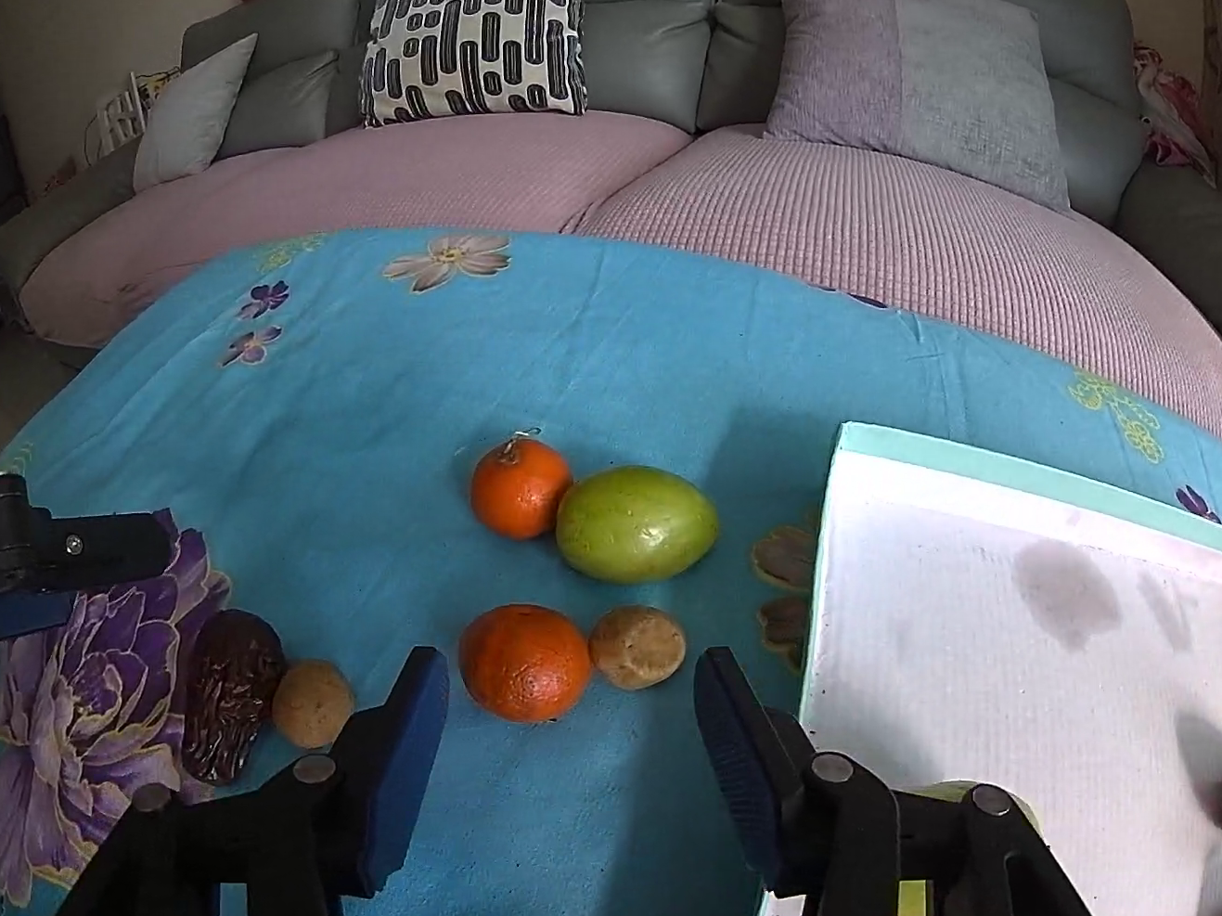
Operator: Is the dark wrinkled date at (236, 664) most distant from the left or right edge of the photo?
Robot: right
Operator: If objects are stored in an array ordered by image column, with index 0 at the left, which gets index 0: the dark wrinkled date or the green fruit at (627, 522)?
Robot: the dark wrinkled date
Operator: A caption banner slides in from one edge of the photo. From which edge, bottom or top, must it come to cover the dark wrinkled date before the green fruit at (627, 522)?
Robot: bottom
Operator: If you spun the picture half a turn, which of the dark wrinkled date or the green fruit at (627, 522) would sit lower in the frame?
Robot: the green fruit
